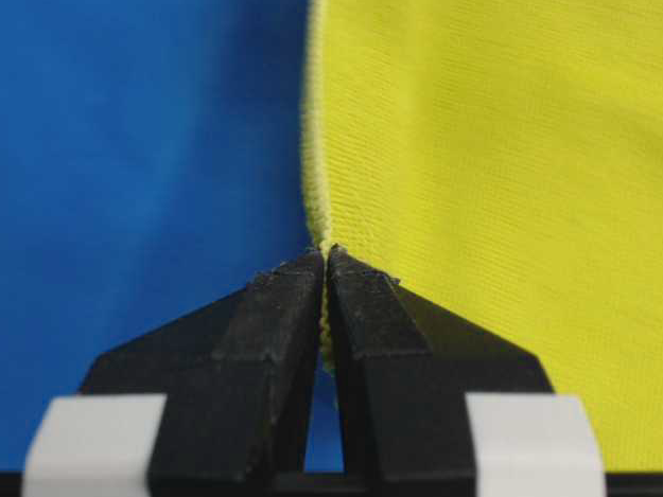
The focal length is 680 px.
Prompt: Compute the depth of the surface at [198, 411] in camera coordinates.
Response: around 9 cm

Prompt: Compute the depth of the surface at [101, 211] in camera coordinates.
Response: around 24 cm

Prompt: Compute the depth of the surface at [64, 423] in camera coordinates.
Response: around 9 cm

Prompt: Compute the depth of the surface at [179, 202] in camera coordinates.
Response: around 24 cm

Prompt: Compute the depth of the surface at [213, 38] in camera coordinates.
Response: around 26 cm

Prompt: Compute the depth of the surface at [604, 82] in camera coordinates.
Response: around 24 cm

